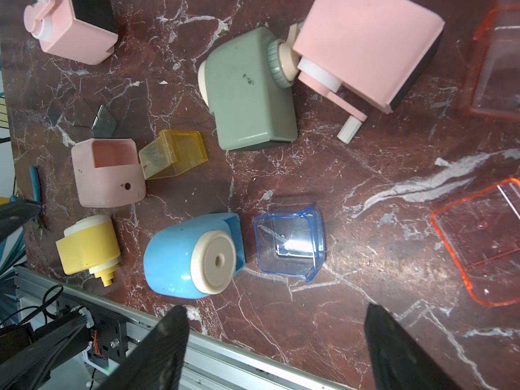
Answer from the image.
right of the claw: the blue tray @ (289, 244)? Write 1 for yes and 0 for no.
1

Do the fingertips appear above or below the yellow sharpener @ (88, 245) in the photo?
The fingertips appear below the yellow sharpener @ (88, 245) in the photo.

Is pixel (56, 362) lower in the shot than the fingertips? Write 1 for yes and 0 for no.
1.

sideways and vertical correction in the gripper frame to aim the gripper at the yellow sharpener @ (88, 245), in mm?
The alignment correction needed for the yellow sharpener @ (88, 245) in the gripper's own frame is 260 millimetres left and 142 millimetres down.

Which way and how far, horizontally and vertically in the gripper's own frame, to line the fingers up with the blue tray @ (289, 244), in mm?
The sideways and vertical offset from the gripper's axis to the blue tray @ (289, 244) is 13 millimetres right and 78 millimetres down.

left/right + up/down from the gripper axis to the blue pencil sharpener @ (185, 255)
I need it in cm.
It's 7.3 centimetres left and 5.3 centimetres down in the gripper's frame.

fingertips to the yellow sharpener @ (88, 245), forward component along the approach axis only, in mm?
200 millimetres forward.

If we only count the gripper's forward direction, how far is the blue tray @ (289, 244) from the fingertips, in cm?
13.0 centimetres or so.

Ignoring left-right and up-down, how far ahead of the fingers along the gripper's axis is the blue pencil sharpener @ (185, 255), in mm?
Approximately 88 millimetres.

